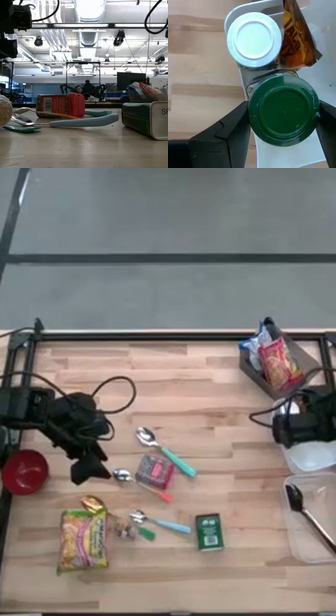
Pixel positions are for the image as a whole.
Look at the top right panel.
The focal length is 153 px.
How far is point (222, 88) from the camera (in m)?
0.233
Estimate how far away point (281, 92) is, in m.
0.089
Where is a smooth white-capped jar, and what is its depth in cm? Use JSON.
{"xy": [254, 38], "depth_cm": 12.1}
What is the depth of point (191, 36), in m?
0.229
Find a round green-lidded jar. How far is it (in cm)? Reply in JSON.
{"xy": [284, 111], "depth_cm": 9.0}
